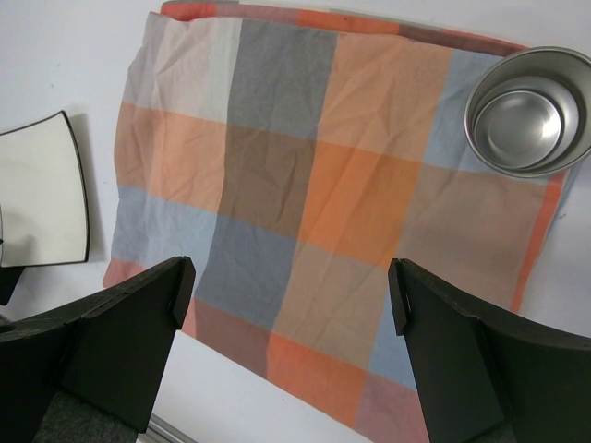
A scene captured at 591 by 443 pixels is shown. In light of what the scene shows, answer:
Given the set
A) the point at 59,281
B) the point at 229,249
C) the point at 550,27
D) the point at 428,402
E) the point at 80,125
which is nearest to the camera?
the point at 428,402

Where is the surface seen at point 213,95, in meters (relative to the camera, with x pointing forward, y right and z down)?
(0.383, -0.095, -0.131)

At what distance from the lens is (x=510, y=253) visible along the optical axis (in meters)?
0.29

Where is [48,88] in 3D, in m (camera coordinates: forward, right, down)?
(0.539, -0.384, -0.197)

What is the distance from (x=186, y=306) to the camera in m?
0.15

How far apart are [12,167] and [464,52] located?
0.69 metres

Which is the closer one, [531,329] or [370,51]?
[531,329]

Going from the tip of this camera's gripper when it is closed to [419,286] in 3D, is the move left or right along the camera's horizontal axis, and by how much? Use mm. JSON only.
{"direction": "right", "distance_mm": 44}

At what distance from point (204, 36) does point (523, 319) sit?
0.39 metres

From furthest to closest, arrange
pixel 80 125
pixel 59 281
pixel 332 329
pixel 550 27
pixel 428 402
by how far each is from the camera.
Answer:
pixel 59 281 → pixel 80 125 → pixel 332 329 → pixel 550 27 → pixel 428 402

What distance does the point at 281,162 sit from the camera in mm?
370

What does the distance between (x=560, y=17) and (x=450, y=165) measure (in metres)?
0.13

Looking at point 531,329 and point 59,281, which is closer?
point 531,329

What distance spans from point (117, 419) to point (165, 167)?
0.37 meters

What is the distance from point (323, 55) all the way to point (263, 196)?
0.15 m

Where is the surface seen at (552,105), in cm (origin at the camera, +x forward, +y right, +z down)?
(27.9, 19.4, -8.8)

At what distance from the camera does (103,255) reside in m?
0.52

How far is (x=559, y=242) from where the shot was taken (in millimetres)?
289

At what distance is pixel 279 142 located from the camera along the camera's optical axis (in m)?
0.37

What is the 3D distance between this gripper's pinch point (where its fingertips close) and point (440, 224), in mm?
206

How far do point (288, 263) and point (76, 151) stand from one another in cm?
37.1

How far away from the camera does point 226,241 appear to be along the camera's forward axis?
411 mm

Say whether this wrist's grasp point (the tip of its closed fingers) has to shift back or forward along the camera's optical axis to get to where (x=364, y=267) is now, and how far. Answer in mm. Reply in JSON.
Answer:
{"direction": "forward", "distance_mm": 197}

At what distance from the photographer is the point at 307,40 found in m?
0.34

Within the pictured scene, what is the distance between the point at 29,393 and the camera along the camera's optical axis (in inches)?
2.58

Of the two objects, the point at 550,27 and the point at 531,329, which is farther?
the point at 550,27

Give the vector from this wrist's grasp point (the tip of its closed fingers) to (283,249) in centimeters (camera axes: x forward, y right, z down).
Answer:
(23.3, -1.5, 1.3)
